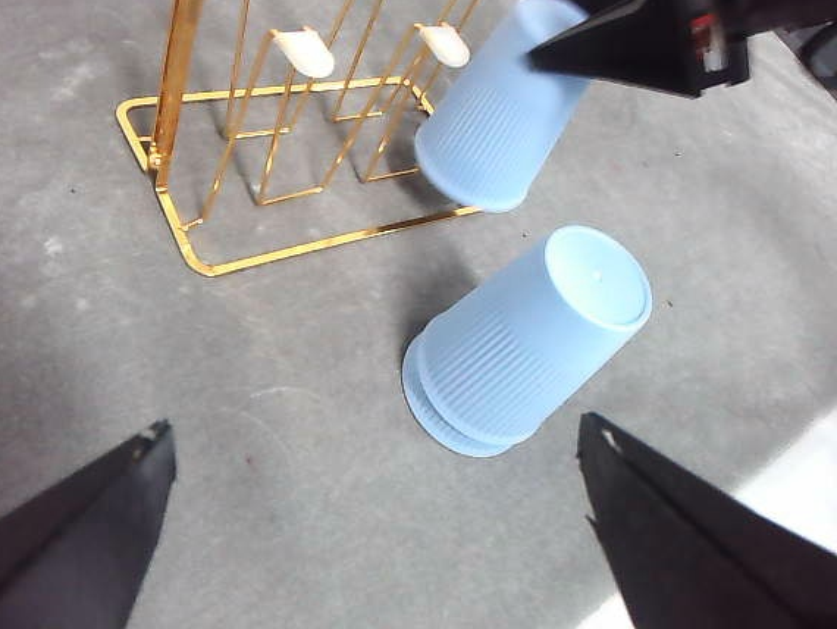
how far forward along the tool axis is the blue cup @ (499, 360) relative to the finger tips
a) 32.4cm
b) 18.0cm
b
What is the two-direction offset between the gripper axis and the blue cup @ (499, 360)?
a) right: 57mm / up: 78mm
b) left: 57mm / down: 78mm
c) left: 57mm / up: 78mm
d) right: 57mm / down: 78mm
d
